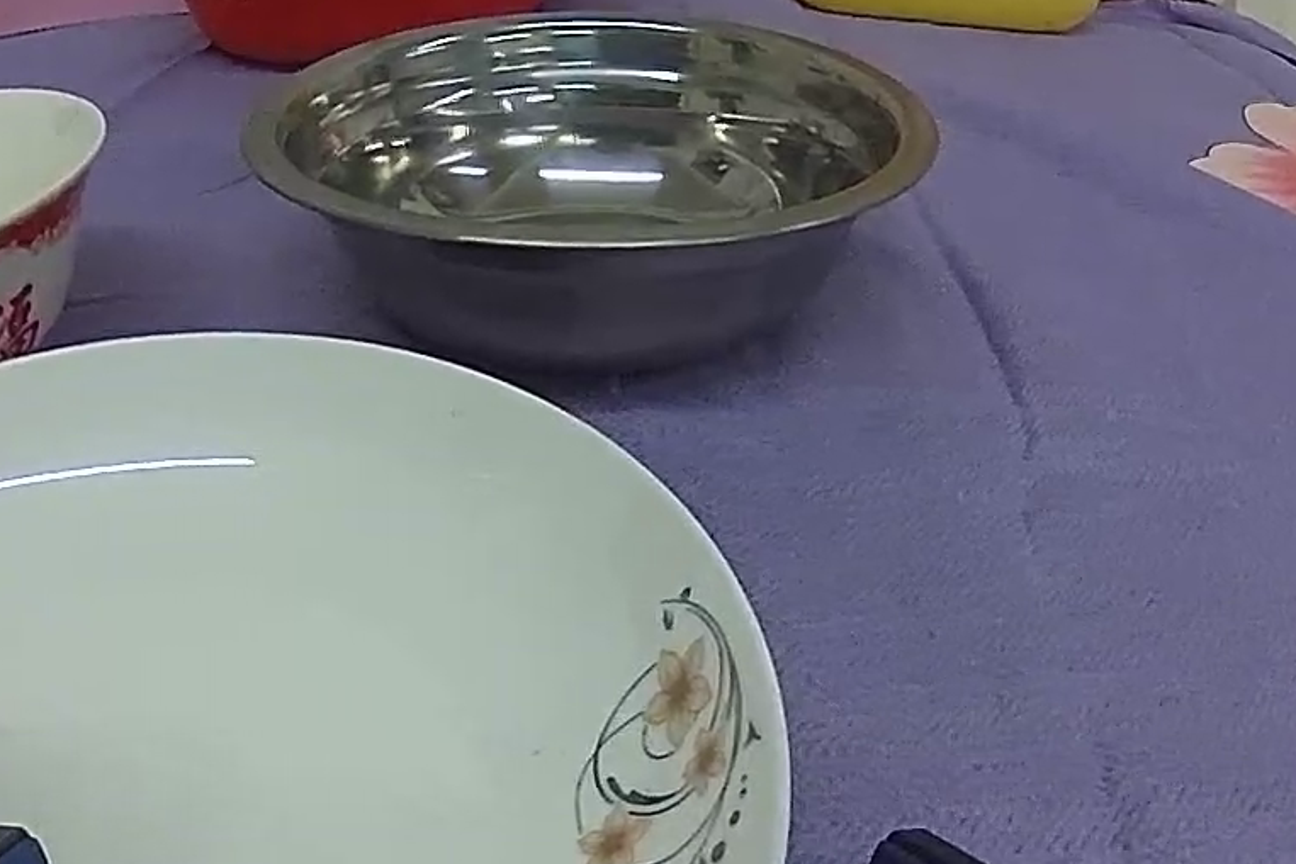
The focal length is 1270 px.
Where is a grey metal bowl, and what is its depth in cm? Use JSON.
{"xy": [544, 192], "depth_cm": 28.8}
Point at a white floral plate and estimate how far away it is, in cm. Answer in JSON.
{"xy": [383, 713], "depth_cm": 17.5}
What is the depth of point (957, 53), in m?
0.419
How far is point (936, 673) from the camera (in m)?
0.183
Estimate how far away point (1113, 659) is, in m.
0.180
